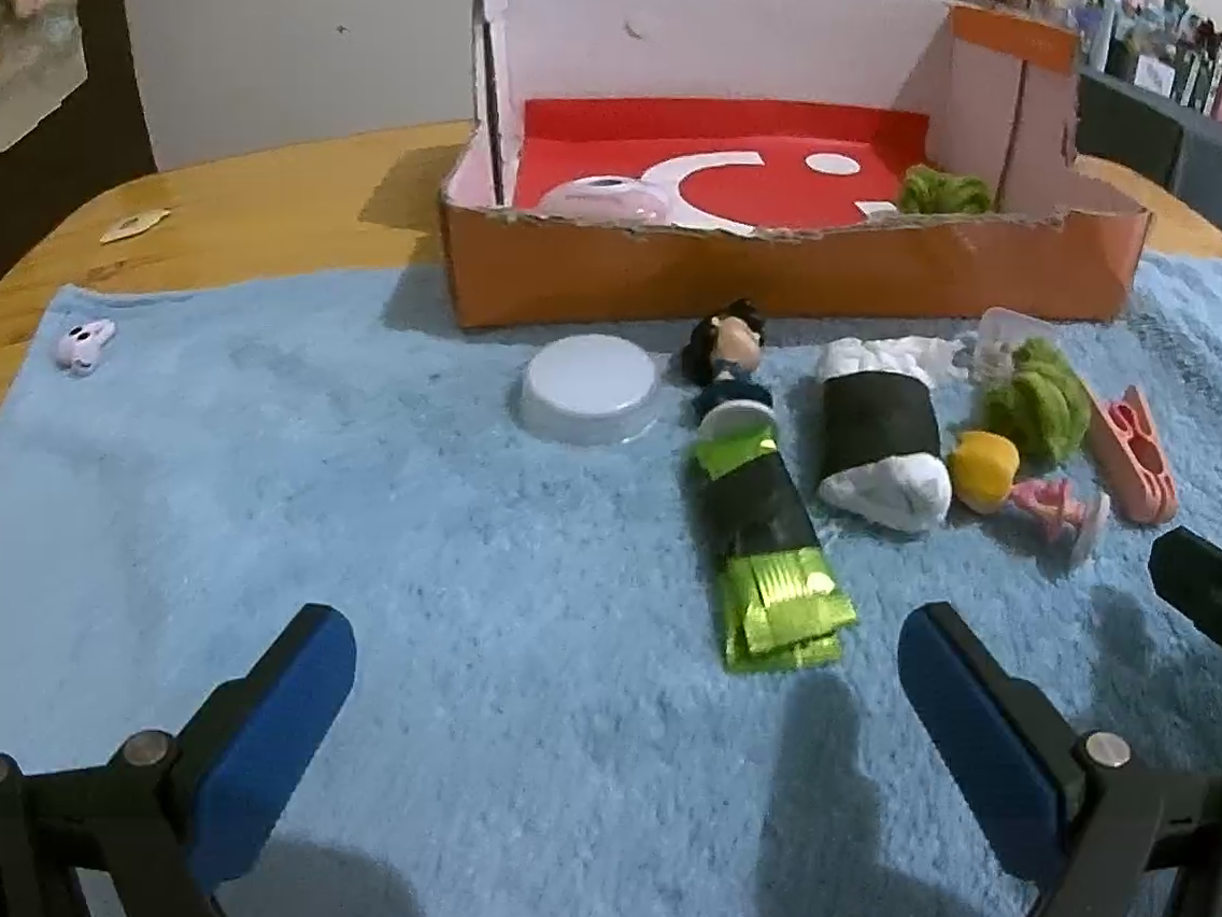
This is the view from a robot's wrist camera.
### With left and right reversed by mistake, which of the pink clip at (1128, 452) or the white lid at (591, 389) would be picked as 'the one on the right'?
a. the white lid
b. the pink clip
a.

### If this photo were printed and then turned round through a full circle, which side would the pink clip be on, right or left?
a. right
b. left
a.

